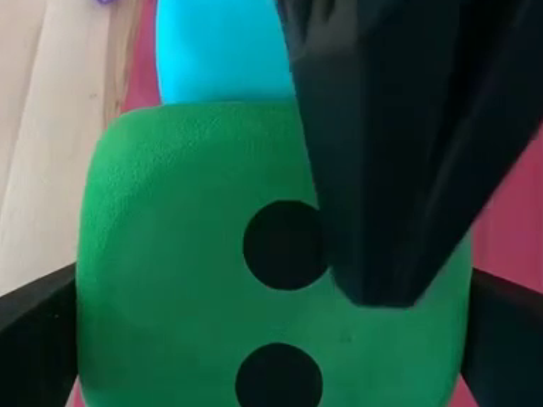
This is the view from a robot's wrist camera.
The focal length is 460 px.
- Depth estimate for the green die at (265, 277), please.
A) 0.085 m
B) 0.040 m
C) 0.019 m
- A
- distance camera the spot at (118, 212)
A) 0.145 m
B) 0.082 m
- B
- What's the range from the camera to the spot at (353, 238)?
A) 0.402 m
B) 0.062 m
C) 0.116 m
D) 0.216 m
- B
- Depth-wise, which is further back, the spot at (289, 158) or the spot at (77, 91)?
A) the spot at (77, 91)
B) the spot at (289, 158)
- A
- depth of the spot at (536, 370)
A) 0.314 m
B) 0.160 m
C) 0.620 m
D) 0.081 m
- D
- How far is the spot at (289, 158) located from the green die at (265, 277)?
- 0.022 m
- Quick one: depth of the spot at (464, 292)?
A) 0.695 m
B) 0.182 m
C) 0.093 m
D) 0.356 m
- C
